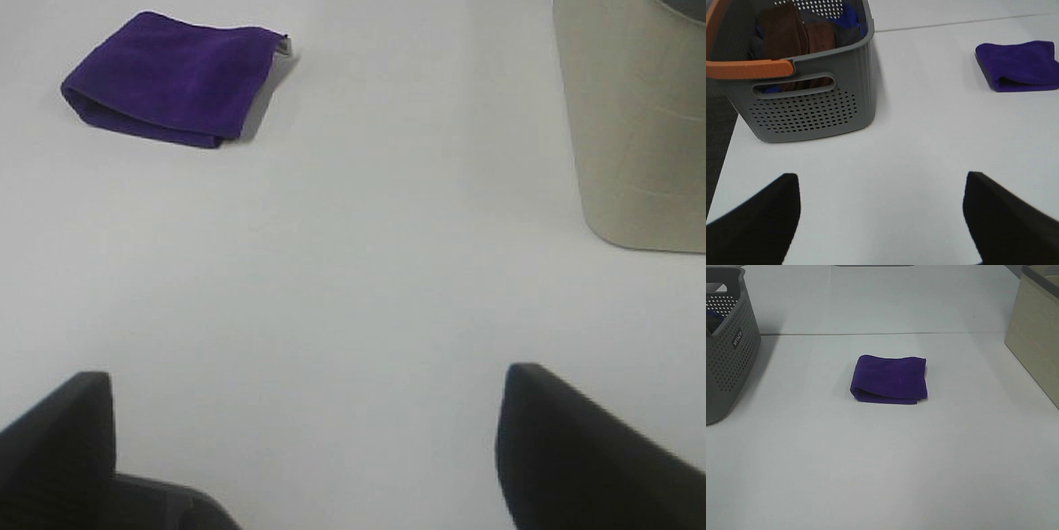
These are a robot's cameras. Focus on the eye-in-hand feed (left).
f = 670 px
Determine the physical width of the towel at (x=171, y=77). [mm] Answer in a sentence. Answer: I'd estimate 175 mm.
